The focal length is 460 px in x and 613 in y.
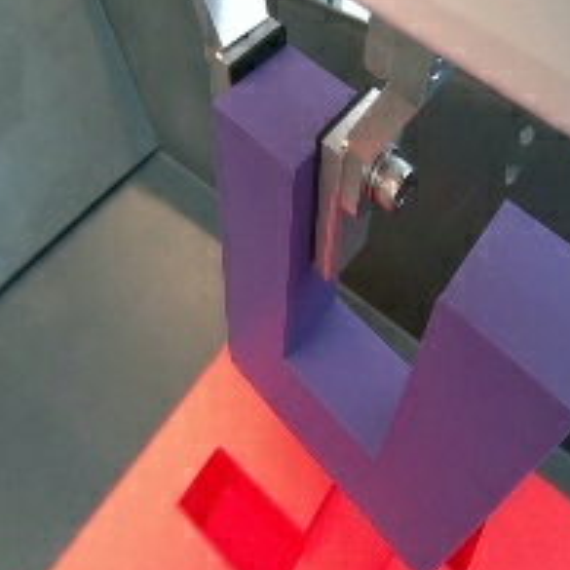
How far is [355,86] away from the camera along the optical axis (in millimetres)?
327

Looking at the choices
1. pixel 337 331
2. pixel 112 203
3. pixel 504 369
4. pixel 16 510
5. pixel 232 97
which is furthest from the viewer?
pixel 112 203

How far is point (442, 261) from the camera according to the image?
32.5 centimetres

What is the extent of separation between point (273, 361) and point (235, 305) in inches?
0.84

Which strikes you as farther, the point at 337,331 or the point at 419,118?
the point at 419,118

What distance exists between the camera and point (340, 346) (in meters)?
0.171

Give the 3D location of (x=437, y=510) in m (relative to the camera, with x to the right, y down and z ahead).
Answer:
(0.046, 0.051, 0.137)

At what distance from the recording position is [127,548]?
233 millimetres

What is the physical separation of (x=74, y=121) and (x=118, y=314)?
0.162 meters

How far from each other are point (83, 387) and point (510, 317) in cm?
32.3

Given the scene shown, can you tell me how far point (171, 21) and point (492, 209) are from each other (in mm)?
291

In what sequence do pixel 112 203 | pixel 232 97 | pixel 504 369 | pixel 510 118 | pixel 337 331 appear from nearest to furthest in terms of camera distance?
pixel 504 369
pixel 232 97
pixel 337 331
pixel 510 118
pixel 112 203

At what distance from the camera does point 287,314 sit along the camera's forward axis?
0.150m

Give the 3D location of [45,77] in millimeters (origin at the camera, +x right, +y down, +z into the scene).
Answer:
(-226, -147, 424)

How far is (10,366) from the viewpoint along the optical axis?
35.2 centimetres

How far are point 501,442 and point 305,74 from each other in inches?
3.52

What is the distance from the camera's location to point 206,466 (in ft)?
0.845

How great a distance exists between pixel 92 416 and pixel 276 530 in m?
0.155

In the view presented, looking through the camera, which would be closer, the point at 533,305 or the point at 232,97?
the point at 533,305

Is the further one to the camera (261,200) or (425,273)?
(425,273)

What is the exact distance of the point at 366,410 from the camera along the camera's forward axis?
15.9 cm

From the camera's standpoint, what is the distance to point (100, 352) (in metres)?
0.358

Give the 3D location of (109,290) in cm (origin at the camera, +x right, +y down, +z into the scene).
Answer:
(-15.2, 0.4, 38.9)
